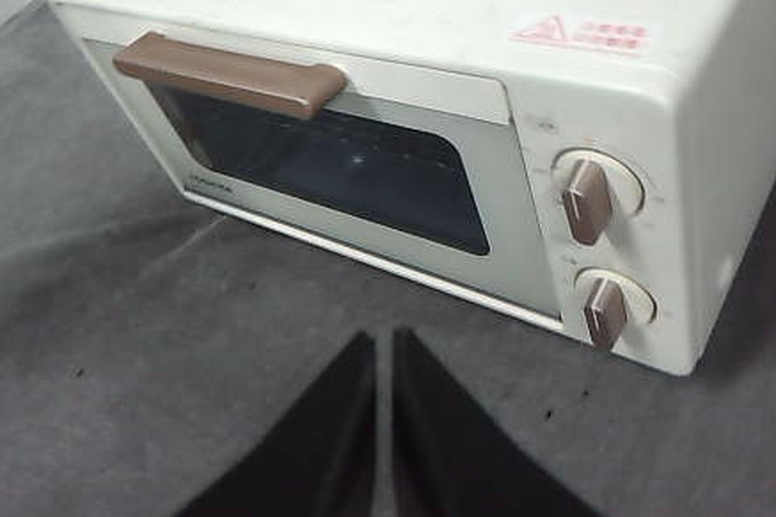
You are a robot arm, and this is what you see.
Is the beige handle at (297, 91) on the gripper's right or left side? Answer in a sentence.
To line up with the beige handle at (297, 91), the gripper must shift left.
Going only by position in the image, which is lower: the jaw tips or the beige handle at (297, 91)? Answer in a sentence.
In the image, the jaw tips appear lower than the beige handle at (297, 91).
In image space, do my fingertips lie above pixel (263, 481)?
Yes.
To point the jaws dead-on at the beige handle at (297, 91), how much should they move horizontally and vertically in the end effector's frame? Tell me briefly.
Shift 36 mm left and 23 mm down.
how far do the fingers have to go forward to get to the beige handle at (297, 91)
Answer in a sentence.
To be level with the beige handle at (297, 91), the gripper must still advance 227 mm.
